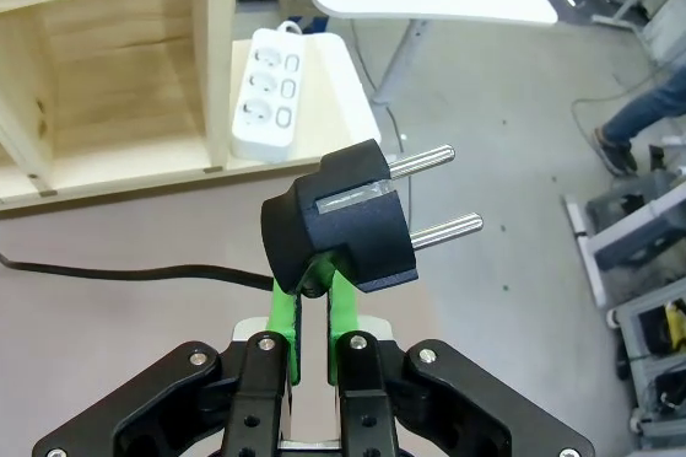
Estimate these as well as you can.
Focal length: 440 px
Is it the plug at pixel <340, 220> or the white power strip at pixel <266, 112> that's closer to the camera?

the plug

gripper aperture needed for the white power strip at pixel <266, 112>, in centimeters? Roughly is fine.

7 cm

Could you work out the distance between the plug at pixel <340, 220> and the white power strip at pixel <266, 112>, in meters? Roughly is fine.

0.40 m

